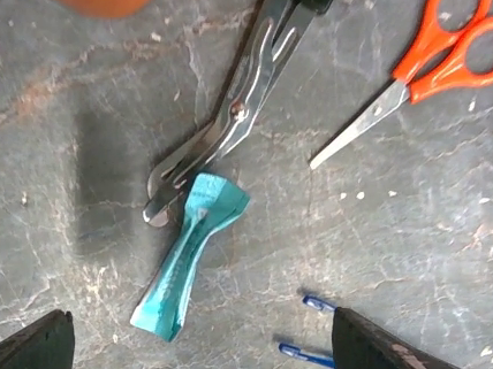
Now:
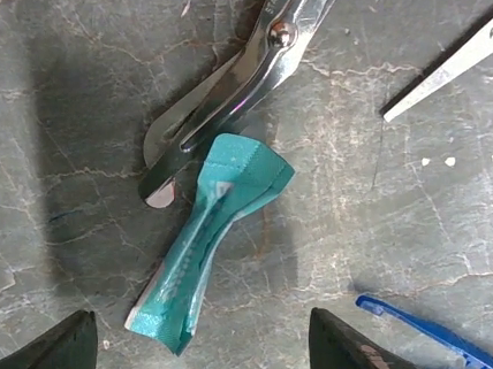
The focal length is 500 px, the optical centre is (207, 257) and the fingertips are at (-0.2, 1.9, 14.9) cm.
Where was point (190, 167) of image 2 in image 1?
[179, 198]
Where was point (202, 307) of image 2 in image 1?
[188, 306]
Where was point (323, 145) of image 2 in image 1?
[271, 184]
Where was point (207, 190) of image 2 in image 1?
[191, 214]
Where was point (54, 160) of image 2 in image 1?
[85, 194]
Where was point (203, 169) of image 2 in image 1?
[188, 199]
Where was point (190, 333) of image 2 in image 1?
[179, 329]
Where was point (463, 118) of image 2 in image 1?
[365, 166]
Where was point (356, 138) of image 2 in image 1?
[293, 179]
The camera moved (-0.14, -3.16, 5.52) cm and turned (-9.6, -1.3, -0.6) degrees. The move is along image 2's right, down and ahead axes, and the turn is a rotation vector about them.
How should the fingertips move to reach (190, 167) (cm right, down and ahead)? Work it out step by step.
Same point in image 1: (179, 198)
Lens distortion: small
Corrected for the turn = (179, 198) rotated by (9.6, 1.3, 0.6) degrees = (191, 110)
Disparity in y = 110 − 167 = -57 px
Pixels from centre = 110 − 257 = -147 px
Depth = (focal length × move down − pixels from centre × move ahead) / disparity = (500 × (-3.16) − (-147) × 5.52) / (-57) = (-1580 − (-811.44)) / (-57) = -768.56 / (-57) = 13.5 cm
Right of the camera = (x − centre x) × depth / focal length = (190 − 207) × 13.5 / 500 = -0.5 cm
Down from the camera = (y − centre y) × depth / focal length = (167 − 257) × 13.5 / 500 = -2.4 cm
From the fingertips = (right, down, depth) − fingertips = (-0.5, -2.4, 13.5) − (-0.2, 1.9, 14.9) = (-0.3, -4.3, -1.4) cm
Between the fingers? no
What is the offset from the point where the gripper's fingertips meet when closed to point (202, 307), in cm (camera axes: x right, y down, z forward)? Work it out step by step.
Same point in image 1: (188, 306)
Lens distortion: small
Corrected for the turn = (188, 306) rotated by (9.6, 1.3, 0.6) degrees = (199, 222)
Disparity in y = 222 − 307 = -85 px
Pixels from centre = 222 − 257 = -35 px
Depth = (focal length × move down − pixels from centre × move ahead) / disparity = (500 × (-3.16) − (-35) × 5.52) / (-85) = (-1580 − (-193.2)) / (-85) = -1386.8 / (-85) = 16.3 cm
Right of the camera = (x − centre x) × depth / focal length = (202 − 207) × 16.3 / 500 = -0.2 cm
Down from the camera = (y − centre y) × depth / focal length = (307 − 257) × 16.3 / 500 = 1.6 cm
From the fingertips = (right, down, depth) − fingertips = (-0.2, 1.6, 16.3) − (-0.2, 1.9, 14.9) = (0.0, -0.3, 1.4) cm
Between the fingers? maybe
